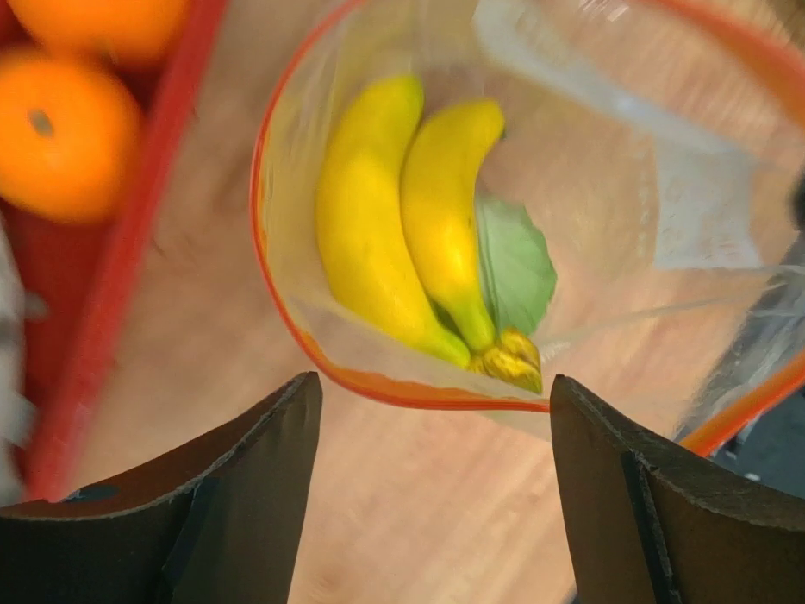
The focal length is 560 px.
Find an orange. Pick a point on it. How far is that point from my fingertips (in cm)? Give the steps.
Where the fingertips would meet: at (435, 387), depth ≈ 14.9 cm
Orange: at (49, 110), depth ≈ 23.8 cm
Ahead = object depth − fingertip depth = 23.8 − 14.9 = 8.9 cm
Right of the fingertips ≈ -16.7 cm
Down from the fingertips ≈ -10.7 cm
Straight-line distance = √(ahead² + right² + down²) = √(8.9² + (-16.7)² + (-10.7)²) = 21.7 cm
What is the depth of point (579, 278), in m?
0.410
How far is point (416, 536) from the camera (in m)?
0.376
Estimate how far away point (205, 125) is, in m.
0.326
